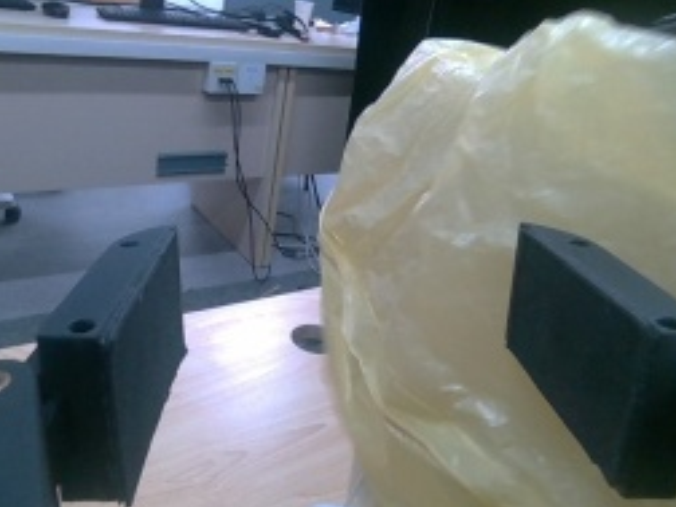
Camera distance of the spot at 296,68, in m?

Maybe 1.632 m.

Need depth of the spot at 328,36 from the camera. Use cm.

Approximately 182.8 cm.

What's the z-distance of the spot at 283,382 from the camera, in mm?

Approximately 510 mm.

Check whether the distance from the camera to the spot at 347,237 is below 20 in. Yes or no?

yes

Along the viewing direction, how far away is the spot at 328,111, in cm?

176.4 cm.

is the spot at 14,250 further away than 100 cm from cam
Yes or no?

yes

